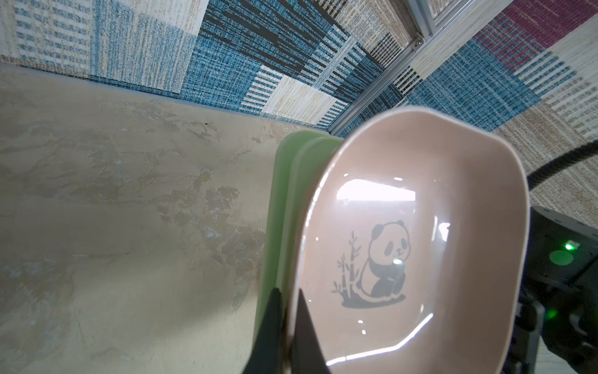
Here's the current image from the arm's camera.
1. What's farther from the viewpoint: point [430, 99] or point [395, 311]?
point [430, 99]
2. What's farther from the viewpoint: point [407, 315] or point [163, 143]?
point [163, 143]
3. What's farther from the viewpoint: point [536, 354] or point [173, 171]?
point [173, 171]
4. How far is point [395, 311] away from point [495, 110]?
61.7 cm
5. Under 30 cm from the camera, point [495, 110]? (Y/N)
N
